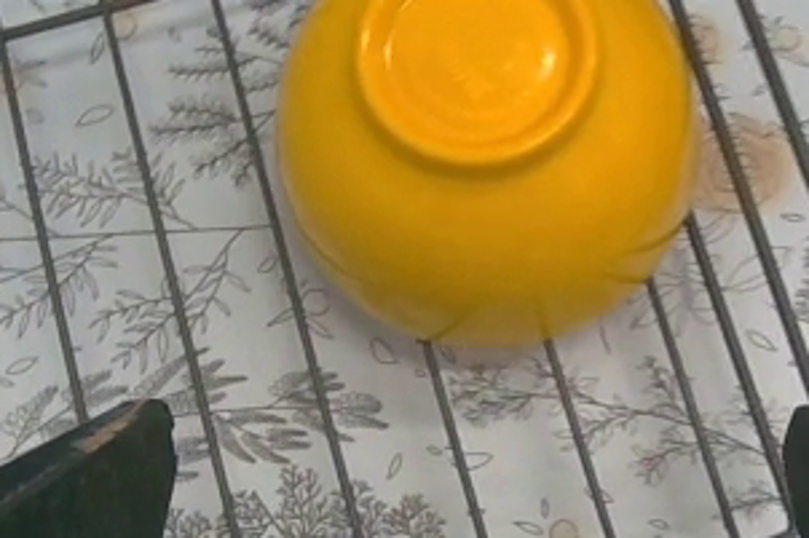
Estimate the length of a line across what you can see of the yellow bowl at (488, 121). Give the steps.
Physical span: about 9.8 cm
Opposite edges: (279, 131), (697, 131)
Apparent span = 697 - 279 = 418 px
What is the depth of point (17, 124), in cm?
30.7
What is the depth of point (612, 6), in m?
0.236
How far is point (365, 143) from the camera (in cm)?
22.8
